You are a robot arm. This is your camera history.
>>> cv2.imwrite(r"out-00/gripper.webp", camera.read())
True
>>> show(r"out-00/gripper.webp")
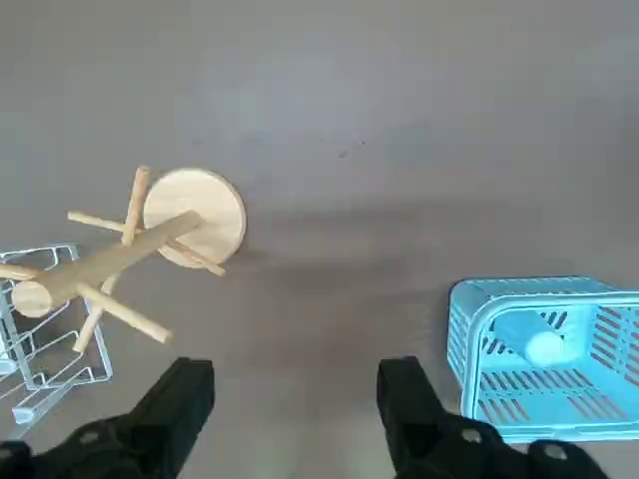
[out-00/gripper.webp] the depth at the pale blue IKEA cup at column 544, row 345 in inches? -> 21.4 in.
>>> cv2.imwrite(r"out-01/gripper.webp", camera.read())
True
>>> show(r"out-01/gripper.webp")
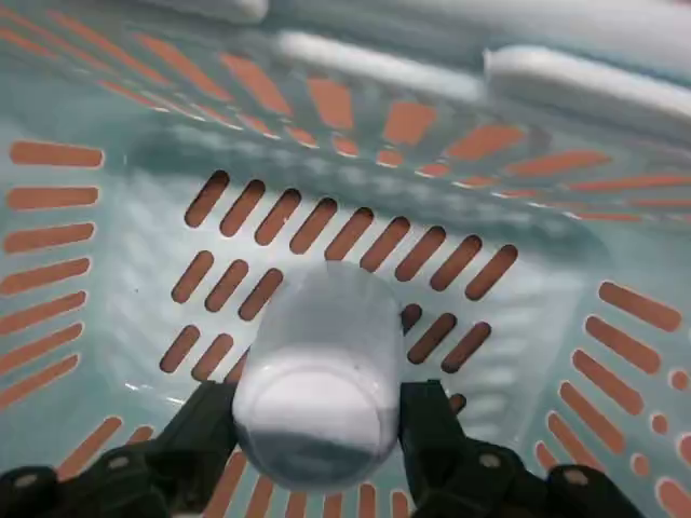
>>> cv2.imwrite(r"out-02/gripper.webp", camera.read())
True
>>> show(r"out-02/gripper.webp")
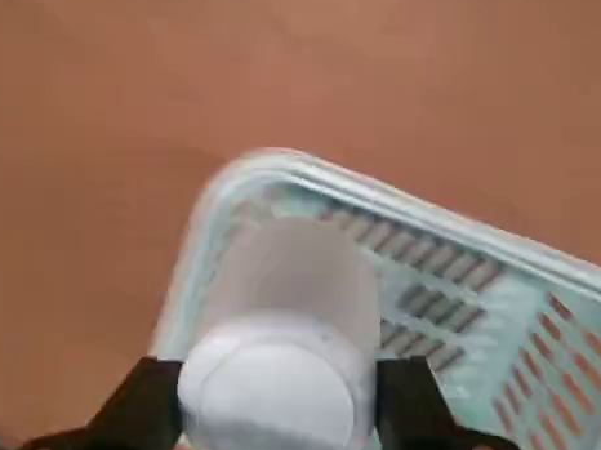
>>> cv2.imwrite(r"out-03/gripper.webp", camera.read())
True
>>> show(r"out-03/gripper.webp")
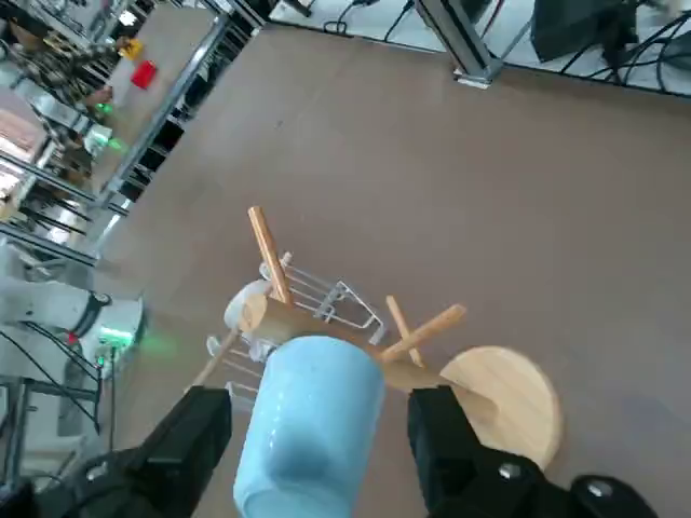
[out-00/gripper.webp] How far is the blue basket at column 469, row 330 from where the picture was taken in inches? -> 18.6 in.
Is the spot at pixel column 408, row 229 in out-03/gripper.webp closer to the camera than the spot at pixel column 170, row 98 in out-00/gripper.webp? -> No.
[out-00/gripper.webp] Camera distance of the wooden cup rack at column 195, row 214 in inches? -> 22.3 in.
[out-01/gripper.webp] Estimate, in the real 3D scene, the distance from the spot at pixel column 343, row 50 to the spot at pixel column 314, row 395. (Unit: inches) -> 3.4 in.
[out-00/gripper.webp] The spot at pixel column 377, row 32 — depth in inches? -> 20.9 in.
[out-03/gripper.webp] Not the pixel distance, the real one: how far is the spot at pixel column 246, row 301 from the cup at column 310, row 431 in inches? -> 3.7 in.
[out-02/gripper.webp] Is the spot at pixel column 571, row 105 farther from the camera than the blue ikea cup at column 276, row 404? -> Yes.
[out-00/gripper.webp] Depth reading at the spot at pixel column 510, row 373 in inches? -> 24.6 in.
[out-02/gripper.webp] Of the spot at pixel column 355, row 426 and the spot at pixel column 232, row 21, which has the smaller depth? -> The spot at pixel column 355, row 426.
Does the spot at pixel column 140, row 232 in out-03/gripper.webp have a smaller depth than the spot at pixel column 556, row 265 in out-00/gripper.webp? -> No.
